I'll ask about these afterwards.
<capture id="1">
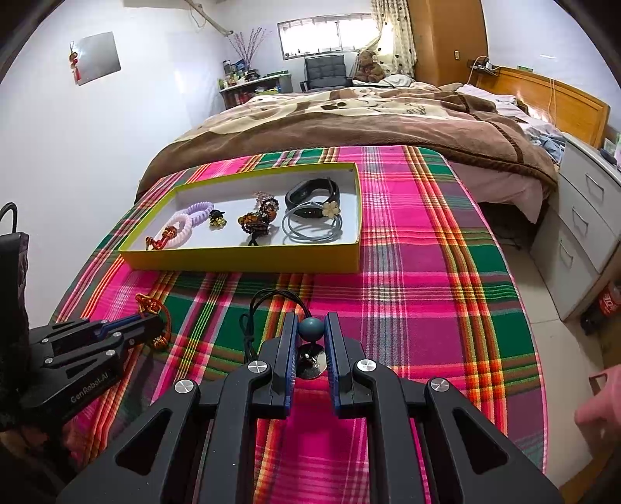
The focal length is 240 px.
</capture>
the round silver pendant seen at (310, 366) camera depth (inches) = 4
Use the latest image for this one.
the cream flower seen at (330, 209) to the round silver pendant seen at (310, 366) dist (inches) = 6
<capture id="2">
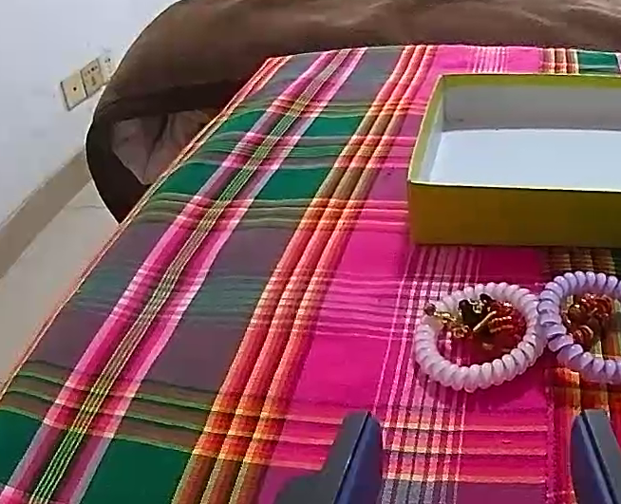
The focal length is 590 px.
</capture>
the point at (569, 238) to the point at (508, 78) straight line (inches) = 6
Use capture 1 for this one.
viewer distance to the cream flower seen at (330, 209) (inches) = 9
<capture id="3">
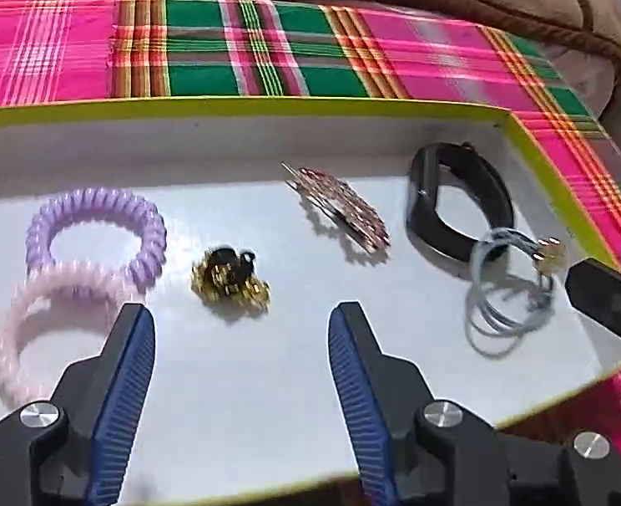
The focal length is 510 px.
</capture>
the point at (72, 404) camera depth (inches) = 3
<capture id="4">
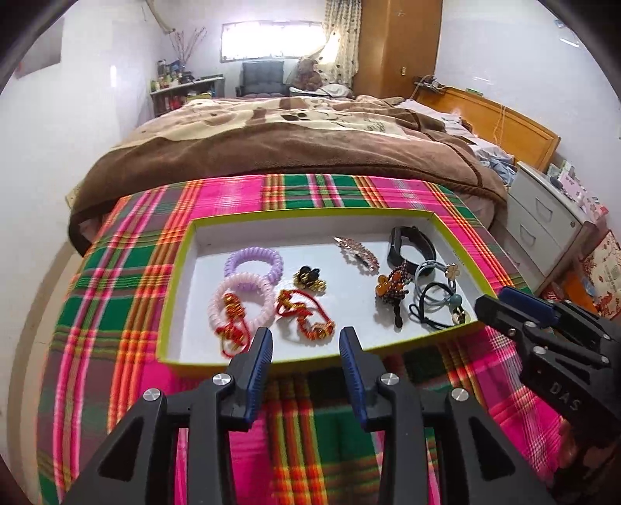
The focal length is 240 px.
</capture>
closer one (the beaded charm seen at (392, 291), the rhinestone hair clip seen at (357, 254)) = beaded charm
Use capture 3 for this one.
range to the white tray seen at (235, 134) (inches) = 9
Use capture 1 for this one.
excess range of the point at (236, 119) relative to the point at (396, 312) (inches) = 28
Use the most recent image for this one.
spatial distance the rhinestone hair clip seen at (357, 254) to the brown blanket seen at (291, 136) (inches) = 24
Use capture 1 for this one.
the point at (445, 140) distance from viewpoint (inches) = 23
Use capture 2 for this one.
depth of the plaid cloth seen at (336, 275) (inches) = 11
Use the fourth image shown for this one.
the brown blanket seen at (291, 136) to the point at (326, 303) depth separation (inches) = 19
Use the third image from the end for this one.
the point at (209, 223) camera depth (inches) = 13
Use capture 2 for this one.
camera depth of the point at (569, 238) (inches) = 10
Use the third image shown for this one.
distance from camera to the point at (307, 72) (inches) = 11
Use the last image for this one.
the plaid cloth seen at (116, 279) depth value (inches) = 8
